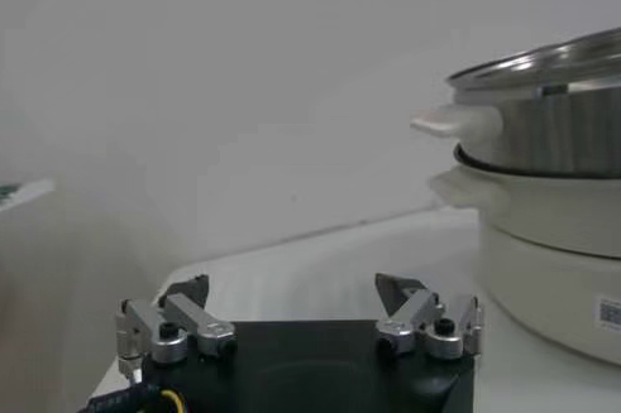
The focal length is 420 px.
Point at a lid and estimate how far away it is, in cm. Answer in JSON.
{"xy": [610, 46], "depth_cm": 43.6}
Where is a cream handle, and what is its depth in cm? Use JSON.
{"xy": [466, 123], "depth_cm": 31.1}
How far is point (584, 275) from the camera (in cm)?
28.0
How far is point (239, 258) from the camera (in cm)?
68.6
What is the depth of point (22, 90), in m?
0.66
